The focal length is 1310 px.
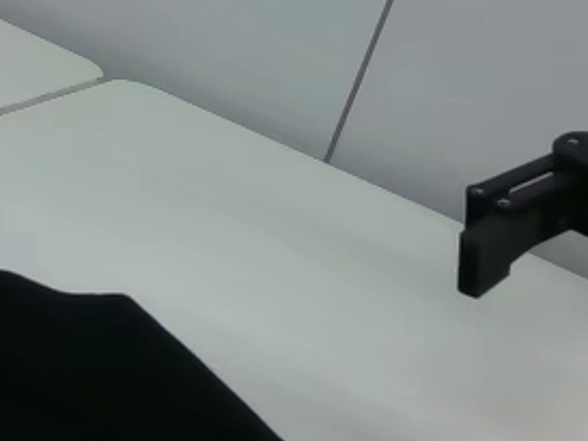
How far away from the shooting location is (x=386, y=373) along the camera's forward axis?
63.2 centimetres

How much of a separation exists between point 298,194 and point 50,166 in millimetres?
174

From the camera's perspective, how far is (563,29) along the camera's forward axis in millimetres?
850

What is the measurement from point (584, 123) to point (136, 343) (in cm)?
41.8

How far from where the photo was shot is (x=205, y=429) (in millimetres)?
499

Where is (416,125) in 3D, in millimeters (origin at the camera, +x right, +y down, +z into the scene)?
(81, -64, 891)

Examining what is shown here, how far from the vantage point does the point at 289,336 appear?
63.0 cm

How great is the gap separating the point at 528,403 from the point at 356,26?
320 millimetres

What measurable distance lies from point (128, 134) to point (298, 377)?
0.874 ft

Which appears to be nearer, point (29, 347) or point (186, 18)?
point (29, 347)

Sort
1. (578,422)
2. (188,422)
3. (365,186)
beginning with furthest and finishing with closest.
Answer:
(365,186) > (578,422) > (188,422)

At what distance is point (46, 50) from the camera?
0.902m

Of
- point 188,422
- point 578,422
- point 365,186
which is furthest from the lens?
point 365,186

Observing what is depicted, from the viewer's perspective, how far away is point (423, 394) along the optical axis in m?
0.624

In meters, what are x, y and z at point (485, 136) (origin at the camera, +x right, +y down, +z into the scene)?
(0.124, -0.056, 0.881)

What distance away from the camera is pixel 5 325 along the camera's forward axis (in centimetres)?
51.2

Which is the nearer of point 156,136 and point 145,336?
point 145,336

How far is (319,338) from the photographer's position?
640mm

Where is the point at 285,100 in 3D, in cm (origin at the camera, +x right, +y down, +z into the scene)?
(-0.5, -8.4, 91.2)

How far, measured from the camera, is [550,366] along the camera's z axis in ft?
2.340

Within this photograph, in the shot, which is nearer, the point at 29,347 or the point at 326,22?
the point at 29,347

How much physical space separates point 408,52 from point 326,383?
1.122 ft

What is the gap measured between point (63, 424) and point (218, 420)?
69mm
